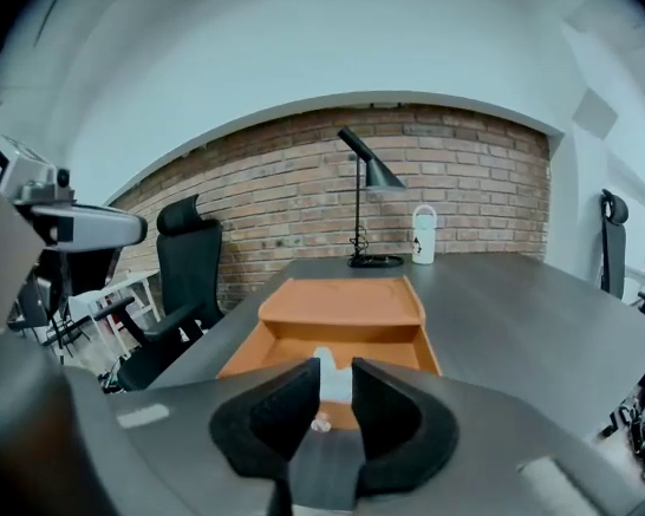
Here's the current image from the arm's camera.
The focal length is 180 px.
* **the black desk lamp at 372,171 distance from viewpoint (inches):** 23
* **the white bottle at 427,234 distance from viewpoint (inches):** 24
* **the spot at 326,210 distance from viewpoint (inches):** 32
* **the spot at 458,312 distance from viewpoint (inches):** 12
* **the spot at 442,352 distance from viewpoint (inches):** 9
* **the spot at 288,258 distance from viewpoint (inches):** 36
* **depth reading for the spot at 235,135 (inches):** 32
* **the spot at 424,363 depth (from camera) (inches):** 7
